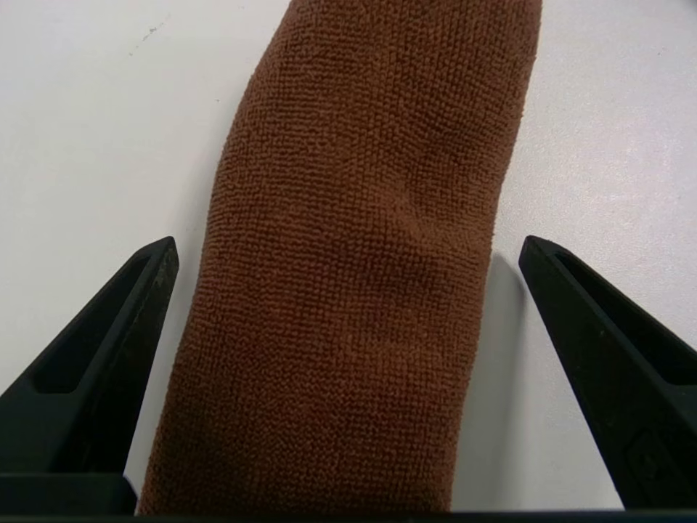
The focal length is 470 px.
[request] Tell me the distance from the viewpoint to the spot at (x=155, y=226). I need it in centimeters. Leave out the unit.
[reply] 15.0
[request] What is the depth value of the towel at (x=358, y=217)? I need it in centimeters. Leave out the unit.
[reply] 9.6
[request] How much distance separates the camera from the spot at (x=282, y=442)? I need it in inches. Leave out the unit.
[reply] 3.6
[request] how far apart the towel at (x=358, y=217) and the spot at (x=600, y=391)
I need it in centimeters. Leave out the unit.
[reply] 6.0
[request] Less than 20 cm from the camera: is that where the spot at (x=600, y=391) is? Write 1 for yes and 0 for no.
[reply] 1
